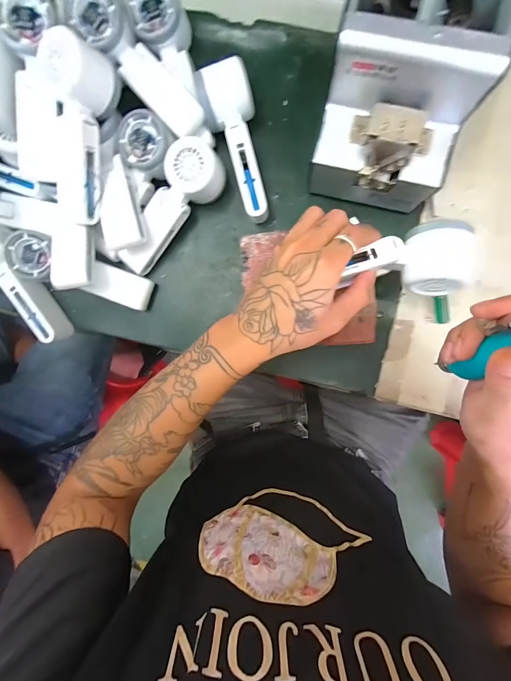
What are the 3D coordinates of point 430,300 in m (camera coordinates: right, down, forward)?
(0.204, -0.047, 0.370)

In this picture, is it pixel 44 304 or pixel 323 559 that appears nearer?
pixel 323 559

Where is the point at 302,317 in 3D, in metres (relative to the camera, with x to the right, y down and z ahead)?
(0.039, -0.019, 0.259)

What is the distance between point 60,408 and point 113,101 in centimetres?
51.3

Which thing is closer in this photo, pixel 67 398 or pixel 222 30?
pixel 222 30

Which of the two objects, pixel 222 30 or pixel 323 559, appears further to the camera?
pixel 222 30

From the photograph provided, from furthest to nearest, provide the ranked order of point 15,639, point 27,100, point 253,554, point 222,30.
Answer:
1. point 222,30
2. point 27,100
3. point 253,554
4. point 15,639

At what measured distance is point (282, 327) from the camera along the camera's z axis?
264mm

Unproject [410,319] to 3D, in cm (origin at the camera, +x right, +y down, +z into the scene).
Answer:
(18.5, -2.5, 37.9)

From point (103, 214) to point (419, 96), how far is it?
1.083 feet

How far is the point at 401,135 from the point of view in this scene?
27.6 cm

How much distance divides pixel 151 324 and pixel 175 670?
328 millimetres

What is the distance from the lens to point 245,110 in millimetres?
352

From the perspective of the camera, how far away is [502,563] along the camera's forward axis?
301 millimetres

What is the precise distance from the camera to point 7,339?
0.72m

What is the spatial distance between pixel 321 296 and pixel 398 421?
392 millimetres

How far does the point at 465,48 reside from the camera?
9.06 inches

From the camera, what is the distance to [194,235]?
1.314 ft

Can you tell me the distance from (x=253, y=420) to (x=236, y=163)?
39.3 cm

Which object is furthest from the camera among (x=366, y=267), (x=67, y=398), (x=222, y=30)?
(x=67, y=398)

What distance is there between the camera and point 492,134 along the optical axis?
0.36m

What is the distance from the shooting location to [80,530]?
0.26 metres

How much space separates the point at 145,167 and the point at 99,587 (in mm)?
396
